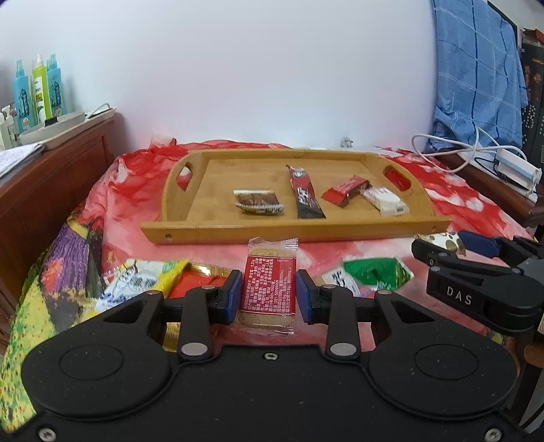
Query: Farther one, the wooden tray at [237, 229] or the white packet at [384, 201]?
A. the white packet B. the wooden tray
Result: A.
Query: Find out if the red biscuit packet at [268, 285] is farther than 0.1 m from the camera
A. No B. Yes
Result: B.
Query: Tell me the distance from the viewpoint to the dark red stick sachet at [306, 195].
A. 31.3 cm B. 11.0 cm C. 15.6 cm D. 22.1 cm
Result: A.
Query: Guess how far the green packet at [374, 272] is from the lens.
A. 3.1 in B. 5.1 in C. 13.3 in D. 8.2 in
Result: D.
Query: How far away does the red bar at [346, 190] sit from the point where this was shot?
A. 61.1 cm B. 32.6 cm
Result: B.
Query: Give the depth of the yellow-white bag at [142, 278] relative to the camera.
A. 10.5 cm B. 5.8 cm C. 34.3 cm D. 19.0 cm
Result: D.
